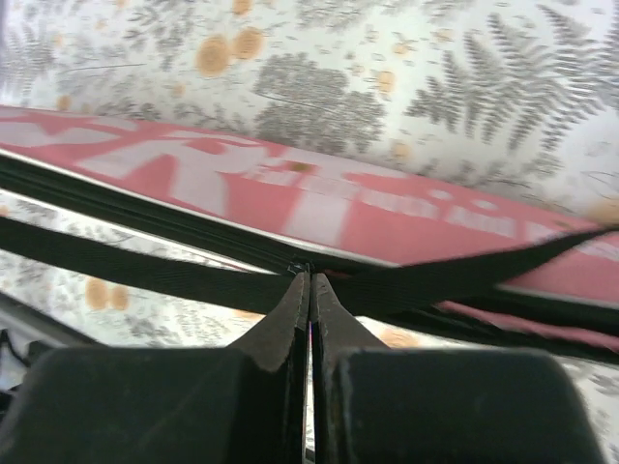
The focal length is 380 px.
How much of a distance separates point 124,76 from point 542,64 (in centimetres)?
41.0

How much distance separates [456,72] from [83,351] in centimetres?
30.5

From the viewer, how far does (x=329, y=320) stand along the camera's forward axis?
96 millimetres

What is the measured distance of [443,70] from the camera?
11.12 inches

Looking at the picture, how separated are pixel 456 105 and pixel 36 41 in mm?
537

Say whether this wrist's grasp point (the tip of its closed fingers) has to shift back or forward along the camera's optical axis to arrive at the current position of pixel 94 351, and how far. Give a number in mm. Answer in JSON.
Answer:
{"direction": "back", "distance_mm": 115}

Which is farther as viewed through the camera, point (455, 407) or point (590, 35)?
point (590, 35)

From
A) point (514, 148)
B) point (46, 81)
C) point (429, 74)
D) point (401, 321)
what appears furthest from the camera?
point (46, 81)

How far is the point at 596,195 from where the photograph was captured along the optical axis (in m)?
0.245

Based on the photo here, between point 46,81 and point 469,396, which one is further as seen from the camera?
point 46,81

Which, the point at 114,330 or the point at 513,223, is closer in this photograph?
the point at 513,223

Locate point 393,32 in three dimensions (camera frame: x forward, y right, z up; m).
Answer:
(0.297, 0.063, 0.161)

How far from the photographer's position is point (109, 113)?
0.434 meters

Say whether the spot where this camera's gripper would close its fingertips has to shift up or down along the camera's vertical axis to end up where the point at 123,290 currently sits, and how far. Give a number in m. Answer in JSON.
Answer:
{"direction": "down", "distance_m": 0.043}

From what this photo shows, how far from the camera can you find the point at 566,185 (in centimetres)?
25.2

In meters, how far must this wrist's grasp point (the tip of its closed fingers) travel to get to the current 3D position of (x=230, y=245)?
0.076

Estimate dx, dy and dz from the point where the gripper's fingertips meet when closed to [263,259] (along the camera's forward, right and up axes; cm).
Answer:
(5.3, -2.5, 0.7)

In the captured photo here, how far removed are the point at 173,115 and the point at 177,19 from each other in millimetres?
99

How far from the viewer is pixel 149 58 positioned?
0.407m

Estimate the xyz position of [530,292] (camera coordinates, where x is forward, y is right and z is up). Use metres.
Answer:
(0.191, 0.110, -0.029)

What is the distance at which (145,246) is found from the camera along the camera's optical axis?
16.04 inches

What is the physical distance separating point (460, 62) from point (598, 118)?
0.322ft

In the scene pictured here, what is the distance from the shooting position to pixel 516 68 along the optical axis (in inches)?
10.33

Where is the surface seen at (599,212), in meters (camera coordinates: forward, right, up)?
(0.244, 0.186, 0.016)

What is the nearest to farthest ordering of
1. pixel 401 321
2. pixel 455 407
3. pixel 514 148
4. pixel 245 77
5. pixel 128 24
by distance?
pixel 455 407 < pixel 401 321 < pixel 514 148 < pixel 245 77 < pixel 128 24

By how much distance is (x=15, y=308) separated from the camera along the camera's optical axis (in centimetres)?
52.3

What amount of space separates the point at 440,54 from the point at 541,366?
301mm
